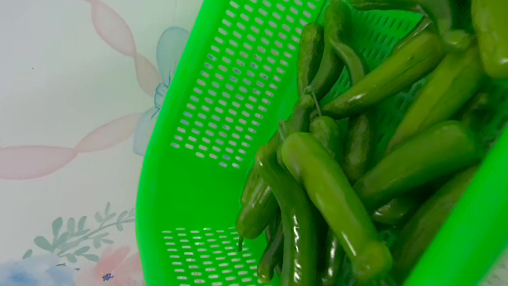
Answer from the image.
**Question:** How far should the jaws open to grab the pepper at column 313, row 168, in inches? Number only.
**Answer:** 0.7

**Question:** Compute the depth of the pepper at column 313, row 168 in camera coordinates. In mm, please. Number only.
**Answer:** 169

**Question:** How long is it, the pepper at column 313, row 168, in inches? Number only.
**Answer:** 3.0

